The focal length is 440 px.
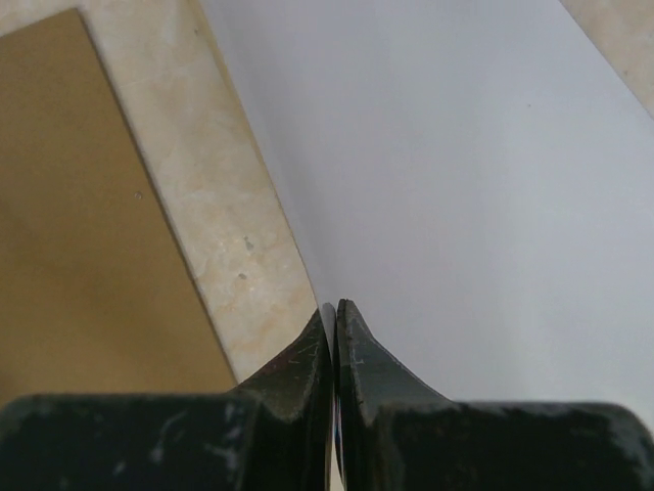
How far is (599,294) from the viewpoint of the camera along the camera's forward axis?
271 mm

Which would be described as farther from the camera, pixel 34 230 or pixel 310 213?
pixel 34 230

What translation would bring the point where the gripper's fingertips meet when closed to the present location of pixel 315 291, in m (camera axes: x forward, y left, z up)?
(0.157, 0.012, -0.010)

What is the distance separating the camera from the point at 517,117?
9.76 inches

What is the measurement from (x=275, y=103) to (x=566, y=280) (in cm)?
21.2

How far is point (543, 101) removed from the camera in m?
0.244

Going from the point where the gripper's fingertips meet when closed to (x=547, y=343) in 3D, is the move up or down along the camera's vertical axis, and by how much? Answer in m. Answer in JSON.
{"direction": "down", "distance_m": 0.044}

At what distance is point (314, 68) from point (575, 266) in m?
0.200

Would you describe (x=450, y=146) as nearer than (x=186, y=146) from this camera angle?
Yes

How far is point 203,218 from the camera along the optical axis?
305 millimetres

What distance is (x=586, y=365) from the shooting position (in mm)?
286

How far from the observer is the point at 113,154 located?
0.298 m

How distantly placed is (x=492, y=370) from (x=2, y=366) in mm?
390

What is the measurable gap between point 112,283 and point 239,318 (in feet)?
0.318

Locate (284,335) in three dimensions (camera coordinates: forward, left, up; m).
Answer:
(0.324, 0.031, -0.065)

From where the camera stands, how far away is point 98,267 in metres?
0.329

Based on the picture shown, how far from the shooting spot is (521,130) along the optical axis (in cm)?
25.0

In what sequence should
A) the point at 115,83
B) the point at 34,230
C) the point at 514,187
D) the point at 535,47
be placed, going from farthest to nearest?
the point at 34,230 → the point at 115,83 → the point at 514,187 → the point at 535,47

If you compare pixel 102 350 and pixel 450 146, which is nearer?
pixel 450 146

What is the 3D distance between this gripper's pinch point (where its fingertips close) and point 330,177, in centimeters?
14.0

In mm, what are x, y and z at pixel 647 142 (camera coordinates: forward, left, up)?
(242, -184, 59)

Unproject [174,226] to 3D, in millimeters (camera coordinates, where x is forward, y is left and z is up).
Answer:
(311, 105, 13)

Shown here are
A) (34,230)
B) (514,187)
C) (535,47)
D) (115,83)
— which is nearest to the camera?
(535,47)

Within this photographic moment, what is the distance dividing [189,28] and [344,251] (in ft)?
0.537

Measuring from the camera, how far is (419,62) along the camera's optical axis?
0.810 feet

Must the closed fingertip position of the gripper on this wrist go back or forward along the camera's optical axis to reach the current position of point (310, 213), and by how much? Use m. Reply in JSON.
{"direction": "forward", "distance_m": 0.137}

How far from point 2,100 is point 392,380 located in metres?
0.336
